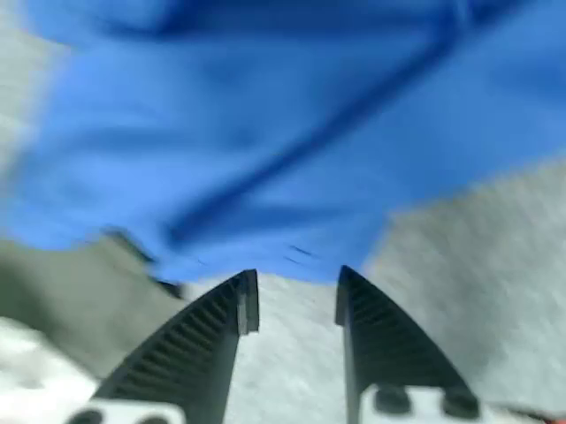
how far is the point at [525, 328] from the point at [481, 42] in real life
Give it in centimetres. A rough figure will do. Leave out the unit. 16
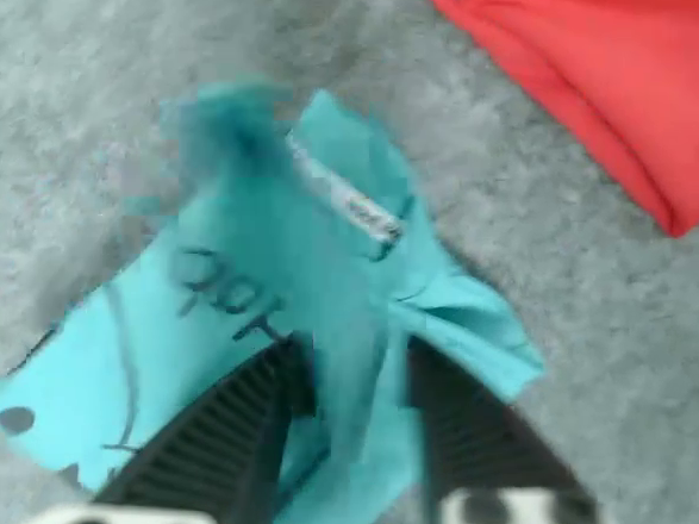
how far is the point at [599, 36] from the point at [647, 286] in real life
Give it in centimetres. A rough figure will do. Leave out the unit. 8
